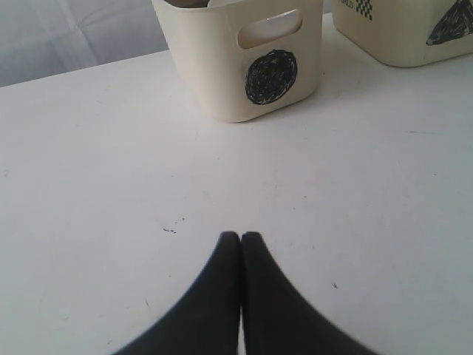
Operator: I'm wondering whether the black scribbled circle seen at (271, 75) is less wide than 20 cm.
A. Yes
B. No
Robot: A
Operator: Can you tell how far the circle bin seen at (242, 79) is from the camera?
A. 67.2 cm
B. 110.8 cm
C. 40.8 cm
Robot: C
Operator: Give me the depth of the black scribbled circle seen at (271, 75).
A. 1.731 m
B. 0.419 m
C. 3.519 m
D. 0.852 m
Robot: B
